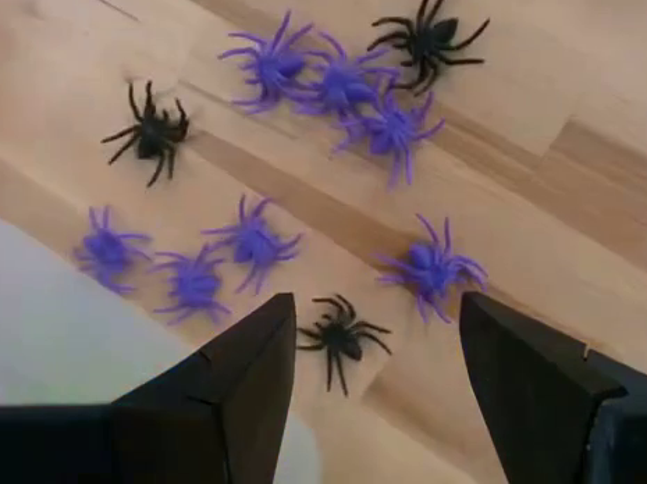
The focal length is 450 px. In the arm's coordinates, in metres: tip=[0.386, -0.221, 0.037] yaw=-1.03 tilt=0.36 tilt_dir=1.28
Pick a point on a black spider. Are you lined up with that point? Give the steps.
Black spider: pixel (338, 333)
Where the gripper would land: (405, 279)
Error right in the image ≈ -0.022 m
Error up in the image ≈ -0.019 m
Image right, in the arm's axes = (cos(yaw), sin(yaw)) = (cos(-1.03), sin(-1.03)) = (0.515, -0.857)
Image up, in the arm's axes = (-sin(yaw), cos(yaw)) = (0.857, 0.515)
Move = error right × image right + error up × image up = -0.022 × (0.515, -0.857) + (-0.019) × (0.857, 0.515) = (-0.028, 0.009) m
Target = tip + move = (0.386, -0.221) + (-0.028, 0.009) = (0.358, -0.212) m
Distance to move = √((-0.028)² + 0.009²) = 0.029 m
Lined up (within 0.02 m)? 0.029 ≥ 0.02, so no
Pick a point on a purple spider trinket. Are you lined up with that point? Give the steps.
Purple spider trinket: pixel (106, 255)
Where the gripper would land: (405, 279)
Error right in the image ≈ -0.111 m
Error up in the image ≈ 0.005 m
Image right, in the arm's axes = (cos(yaw), sin(yaw)) = (cos(-1.03), sin(-1.03)) = (0.515, -0.857)
Image up, in the arm's axes = (-sin(yaw), cos(yaw)) = (0.857, 0.515)
Move = error right × image right + error up × image up = -0.111 × (0.515, -0.857) + 0.005 × (0.857, 0.515) = (-0.053, 0.098) m
Target = tip + move = (0.386, -0.221) + (-0.053, 0.098) = (0.333, -0.123) m
Distance to move = √((-0.053)² + 0.098²) = 0.111 m
Lined up (within 0.02 m)? 0.111 ≥ 0.02, so no
